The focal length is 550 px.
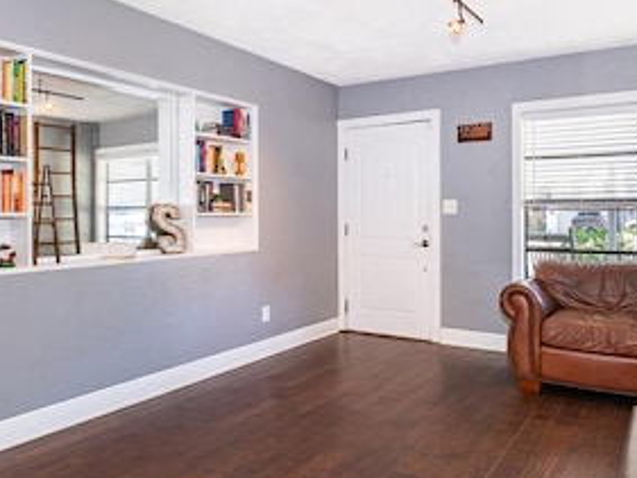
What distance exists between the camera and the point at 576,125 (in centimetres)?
439

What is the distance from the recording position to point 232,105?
445 centimetres

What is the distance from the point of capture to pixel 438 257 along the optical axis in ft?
16.3

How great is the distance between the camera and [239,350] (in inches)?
173

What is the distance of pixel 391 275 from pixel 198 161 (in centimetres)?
217

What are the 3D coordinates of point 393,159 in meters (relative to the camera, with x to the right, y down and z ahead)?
(0.75, -0.78, 5.19)

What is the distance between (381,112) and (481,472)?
11.6 ft

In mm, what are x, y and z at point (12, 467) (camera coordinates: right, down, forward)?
(-1442, 1081, 2805)

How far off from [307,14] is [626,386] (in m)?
3.13

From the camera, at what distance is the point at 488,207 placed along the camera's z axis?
4720mm

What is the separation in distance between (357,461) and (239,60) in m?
3.09

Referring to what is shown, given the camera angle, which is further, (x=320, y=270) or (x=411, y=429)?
(x=320, y=270)

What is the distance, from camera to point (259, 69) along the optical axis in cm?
454

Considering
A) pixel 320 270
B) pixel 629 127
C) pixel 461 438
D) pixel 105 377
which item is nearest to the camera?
pixel 461 438

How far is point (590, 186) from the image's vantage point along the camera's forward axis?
14.3ft

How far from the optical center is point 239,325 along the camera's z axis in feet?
14.5

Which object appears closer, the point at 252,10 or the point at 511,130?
the point at 252,10

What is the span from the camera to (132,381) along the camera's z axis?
3609mm

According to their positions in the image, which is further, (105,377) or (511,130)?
(511,130)

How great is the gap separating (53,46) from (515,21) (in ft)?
9.54

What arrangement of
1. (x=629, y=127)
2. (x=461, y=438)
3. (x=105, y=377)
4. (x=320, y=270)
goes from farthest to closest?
1. (x=320, y=270)
2. (x=629, y=127)
3. (x=105, y=377)
4. (x=461, y=438)

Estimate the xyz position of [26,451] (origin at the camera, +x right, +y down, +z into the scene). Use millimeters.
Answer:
(-1463, 1068, 2971)

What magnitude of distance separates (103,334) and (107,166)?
5.64ft
